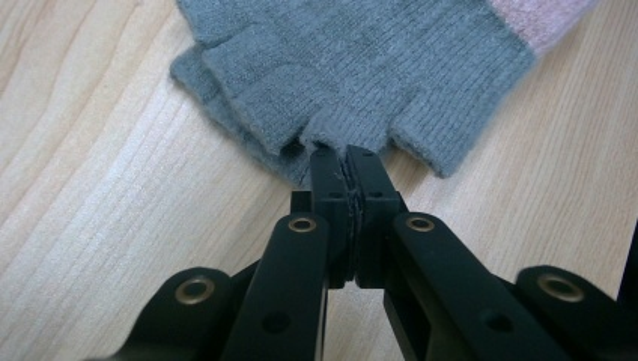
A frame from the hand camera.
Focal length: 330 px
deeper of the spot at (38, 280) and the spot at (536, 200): spot at (536, 200)
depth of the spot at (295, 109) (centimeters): 10.7
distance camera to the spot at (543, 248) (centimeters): 13.4
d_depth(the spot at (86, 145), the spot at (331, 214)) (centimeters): 4.1
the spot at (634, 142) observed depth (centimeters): 15.2
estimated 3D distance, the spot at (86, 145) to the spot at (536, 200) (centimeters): 18.3
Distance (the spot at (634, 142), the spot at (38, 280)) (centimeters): 25.1
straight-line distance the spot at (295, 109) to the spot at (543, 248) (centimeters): 11.6
